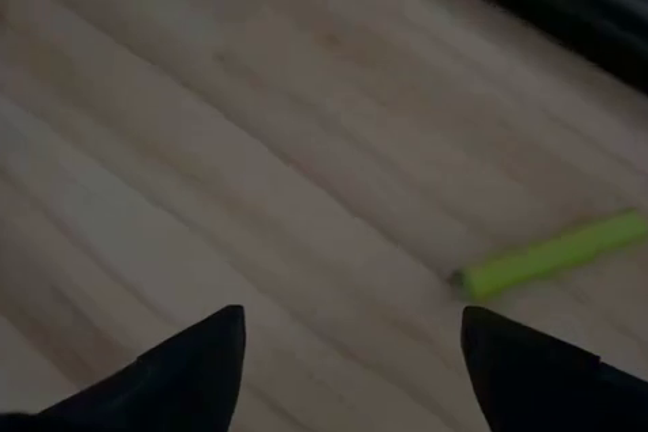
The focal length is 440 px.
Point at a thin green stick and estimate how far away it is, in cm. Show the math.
Pixel: (552, 254)
Opposite edges: (453, 291), (645, 220)
Span in pixels = sqrt((645 - 453)^2 + (291 - 220)^2) = 205 px
Actual span: about 9.1 cm
Distance from the camera = focal length * actual span / span in pixels = 440 * 9.1 / 205 = 19.5 cm
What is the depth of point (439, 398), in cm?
19.2
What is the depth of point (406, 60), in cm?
22.4
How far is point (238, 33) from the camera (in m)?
0.235
